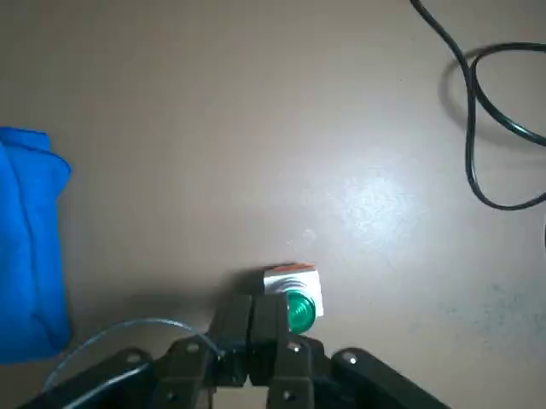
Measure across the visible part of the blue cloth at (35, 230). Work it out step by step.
Physical size ≈ 17.3 cm
Opposite edges: (35, 132), (35, 359)
Size in pixels = 359 − 132 = 227 px
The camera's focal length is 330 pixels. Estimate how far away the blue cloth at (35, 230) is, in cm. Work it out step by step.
Distance from the camera = focal length × physical size / size in pixels = 330 × 17.3 / 227 = 25.1 cm
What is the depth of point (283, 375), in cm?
8.7
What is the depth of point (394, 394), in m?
0.083
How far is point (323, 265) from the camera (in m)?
0.264
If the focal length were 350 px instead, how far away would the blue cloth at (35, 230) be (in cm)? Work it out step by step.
Distance from the camera = focal length × physical size / size in pixels = 350 × 17.3 / 227 = 26.7 cm
